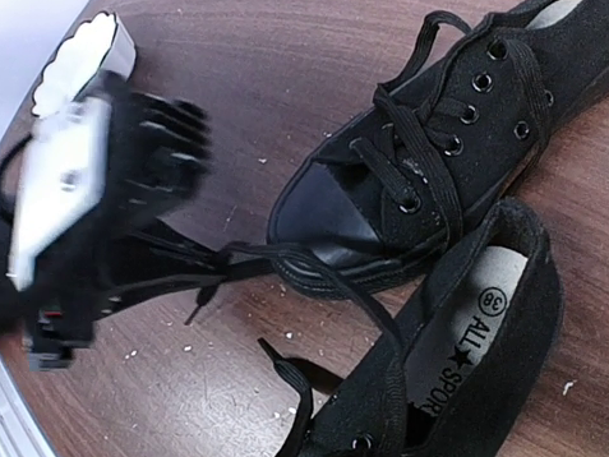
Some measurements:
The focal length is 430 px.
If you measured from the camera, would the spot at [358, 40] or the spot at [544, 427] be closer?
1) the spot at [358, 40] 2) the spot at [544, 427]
2)
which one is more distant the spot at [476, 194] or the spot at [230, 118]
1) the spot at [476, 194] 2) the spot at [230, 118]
2)
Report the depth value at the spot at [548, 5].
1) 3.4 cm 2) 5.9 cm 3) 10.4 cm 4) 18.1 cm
4)
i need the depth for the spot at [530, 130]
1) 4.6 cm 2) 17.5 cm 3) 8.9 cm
2)
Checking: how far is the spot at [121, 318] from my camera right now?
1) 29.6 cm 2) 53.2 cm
1)
